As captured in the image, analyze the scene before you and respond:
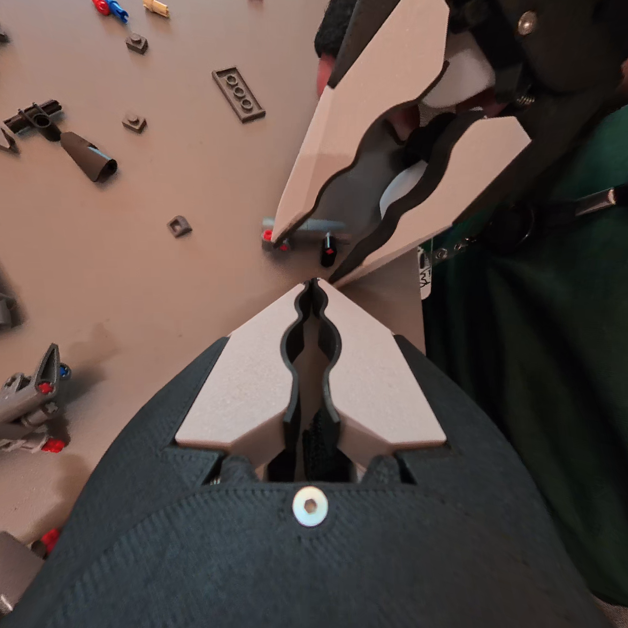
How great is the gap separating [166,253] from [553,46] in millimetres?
171

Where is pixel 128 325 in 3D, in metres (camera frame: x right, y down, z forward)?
(-0.085, 0.005, 0.128)

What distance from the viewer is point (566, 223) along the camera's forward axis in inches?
5.87

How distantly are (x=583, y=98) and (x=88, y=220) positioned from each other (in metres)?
0.211

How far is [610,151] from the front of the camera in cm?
14.9

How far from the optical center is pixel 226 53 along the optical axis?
16.4 cm

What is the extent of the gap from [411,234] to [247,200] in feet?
0.292

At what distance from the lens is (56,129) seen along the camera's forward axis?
0.420ft

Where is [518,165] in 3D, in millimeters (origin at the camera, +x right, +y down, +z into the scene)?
(84, -61, 116)

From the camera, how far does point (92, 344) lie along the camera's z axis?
0.403 ft

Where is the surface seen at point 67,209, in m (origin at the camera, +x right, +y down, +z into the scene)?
(-0.114, -0.048, 0.128)

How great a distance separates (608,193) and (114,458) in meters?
0.217

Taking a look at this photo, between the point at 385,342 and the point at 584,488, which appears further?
the point at 584,488

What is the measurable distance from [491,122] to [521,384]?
133 millimetres

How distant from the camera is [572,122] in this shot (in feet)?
0.358

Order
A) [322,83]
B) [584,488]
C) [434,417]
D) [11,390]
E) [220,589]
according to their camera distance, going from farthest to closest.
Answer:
[584,488], [322,83], [11,390], [434,417], [220,589]

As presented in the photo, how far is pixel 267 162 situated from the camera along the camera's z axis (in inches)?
6.32

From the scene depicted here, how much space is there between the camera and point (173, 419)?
0.223 feet

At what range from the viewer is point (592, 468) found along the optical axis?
13.7 cm

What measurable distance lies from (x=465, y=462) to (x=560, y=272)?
5.48 inches

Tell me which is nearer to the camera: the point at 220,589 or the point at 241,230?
the point at 220,589

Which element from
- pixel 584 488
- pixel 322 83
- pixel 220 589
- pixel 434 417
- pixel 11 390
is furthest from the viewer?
pixel 584 488
